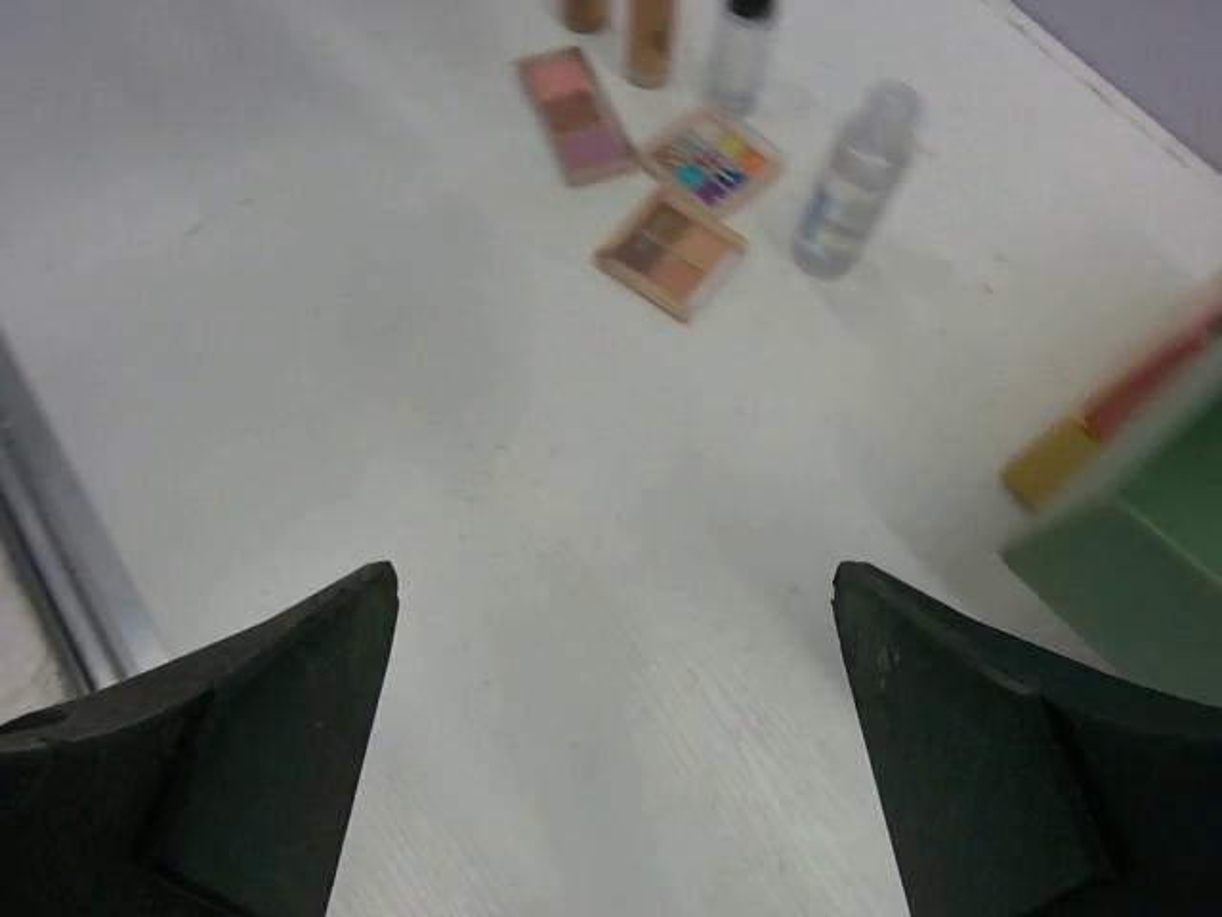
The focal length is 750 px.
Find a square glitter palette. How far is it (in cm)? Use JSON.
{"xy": [673, 253], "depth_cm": 44.8}
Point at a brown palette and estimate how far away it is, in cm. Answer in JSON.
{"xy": [592, 148], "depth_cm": 47.4}
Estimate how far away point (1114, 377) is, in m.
0.439
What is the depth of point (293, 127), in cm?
47.4
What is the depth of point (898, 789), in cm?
11.6
